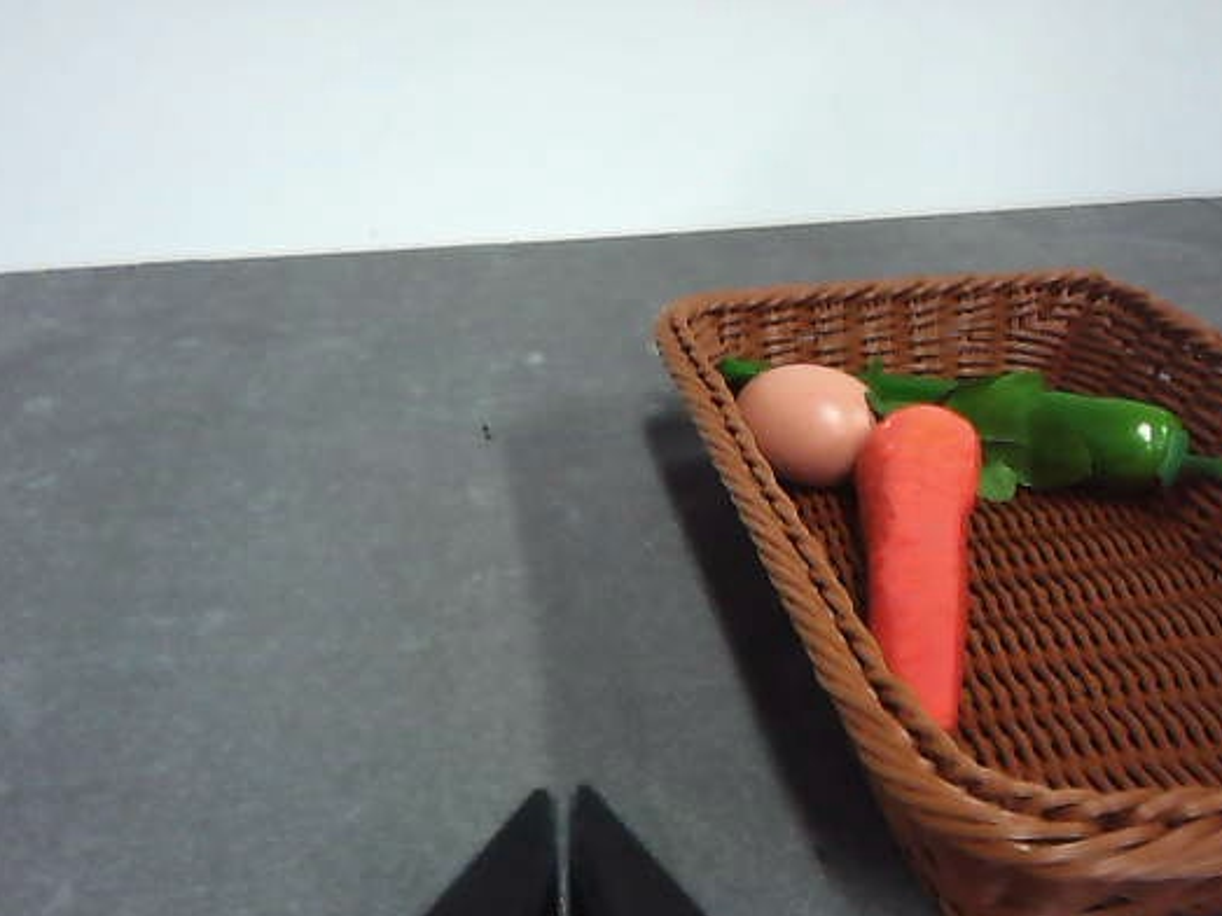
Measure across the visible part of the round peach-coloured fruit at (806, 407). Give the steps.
True size ≈ 4.7 cm
Opposite edges: (785, 365), (842, 478)
Size in pixels = √((842 - 785)² + (478 - 365)²) = 127 px
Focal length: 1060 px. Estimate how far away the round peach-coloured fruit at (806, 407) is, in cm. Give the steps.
Distance = focal length × true size / size in pixels = 1060 × 4.7 / 127 = 39.2 cm
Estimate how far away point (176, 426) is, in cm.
49.3
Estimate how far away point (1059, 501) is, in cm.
38.2
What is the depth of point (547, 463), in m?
0.453
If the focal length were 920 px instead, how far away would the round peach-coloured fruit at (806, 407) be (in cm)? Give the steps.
Distance = focal length × true size / size in pixels = 920 × 4.7 / 127 = 34.0 cm
